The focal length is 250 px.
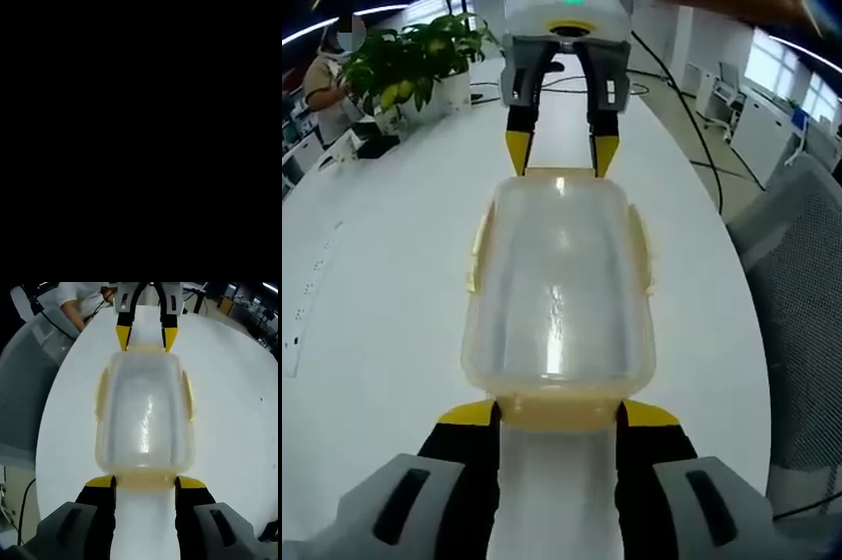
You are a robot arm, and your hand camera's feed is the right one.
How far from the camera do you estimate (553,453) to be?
0.153 m

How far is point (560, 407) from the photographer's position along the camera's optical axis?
108 mm

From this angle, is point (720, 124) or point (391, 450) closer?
point (391, 450)

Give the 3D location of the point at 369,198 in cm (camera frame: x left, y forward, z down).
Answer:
(33.2, 31.3, -14.3)

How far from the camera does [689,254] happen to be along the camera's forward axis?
25.2cm

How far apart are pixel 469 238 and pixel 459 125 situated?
0.360 meters

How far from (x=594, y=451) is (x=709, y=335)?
0.149m

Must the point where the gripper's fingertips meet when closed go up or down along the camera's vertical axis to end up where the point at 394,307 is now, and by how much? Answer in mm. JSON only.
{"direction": "up", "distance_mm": 27}

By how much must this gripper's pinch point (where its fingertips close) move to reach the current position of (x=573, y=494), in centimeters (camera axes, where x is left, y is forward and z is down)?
(-1.3, 1.1, 10.6)

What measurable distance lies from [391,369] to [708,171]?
7.717 ft

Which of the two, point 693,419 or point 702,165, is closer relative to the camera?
point 693,419

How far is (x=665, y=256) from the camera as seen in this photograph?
249 millimetres

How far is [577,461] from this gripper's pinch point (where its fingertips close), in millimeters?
87

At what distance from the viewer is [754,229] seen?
9.65 inches

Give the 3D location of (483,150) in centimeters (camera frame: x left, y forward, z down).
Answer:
(13.1, 35.9, -21.9)

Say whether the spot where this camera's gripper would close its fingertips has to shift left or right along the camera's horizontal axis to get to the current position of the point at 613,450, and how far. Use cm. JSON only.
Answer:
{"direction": "right", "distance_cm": 4.4}

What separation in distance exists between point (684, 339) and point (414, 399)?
0.814ft

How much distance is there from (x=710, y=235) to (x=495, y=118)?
18.52 inches

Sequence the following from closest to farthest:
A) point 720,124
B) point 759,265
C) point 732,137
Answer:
point 759,265 → point 732,137 → point 720,124

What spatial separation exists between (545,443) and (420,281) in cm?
19.6

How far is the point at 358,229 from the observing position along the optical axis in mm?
275

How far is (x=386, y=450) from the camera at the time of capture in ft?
0.457

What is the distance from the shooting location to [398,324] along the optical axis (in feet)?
0.669

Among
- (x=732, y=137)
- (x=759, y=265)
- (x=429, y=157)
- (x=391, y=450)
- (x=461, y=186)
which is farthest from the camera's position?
(x=732, y=137)

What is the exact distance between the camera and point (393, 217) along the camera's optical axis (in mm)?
282

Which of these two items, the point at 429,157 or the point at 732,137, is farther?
the point at 732,137

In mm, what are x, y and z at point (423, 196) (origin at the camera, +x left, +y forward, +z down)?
(197, 301, -121)
